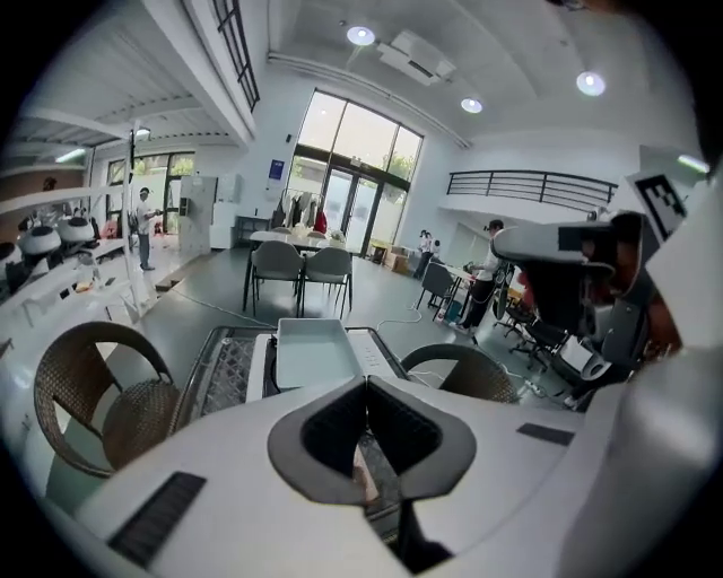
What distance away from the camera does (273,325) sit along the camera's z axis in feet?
4.946

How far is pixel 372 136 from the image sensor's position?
12.725 feet

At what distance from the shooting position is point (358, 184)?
4.439 meters

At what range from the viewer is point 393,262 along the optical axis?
486.2 centimetres

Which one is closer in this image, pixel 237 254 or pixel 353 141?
pixel 237 254

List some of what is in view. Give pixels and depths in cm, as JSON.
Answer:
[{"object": "pan", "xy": [311, 350], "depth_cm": 38.9}]

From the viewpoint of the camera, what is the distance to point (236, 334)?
1.591ft

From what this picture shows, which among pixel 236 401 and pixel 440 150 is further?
pixel 440 150

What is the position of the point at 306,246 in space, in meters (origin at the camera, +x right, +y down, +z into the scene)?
(-0.570, -0.458, 1.623)

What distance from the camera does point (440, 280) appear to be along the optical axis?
2.229m

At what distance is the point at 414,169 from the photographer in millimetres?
4661

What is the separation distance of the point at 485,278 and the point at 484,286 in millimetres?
114

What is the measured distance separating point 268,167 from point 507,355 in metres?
6.011

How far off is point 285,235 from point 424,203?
15.389 feet

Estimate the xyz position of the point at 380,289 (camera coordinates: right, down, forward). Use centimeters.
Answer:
(30.4, -5.6, 320.6)

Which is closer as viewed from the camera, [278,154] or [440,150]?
[278,154]

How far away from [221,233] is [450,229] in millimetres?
6874

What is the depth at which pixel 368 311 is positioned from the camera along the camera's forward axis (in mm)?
2320
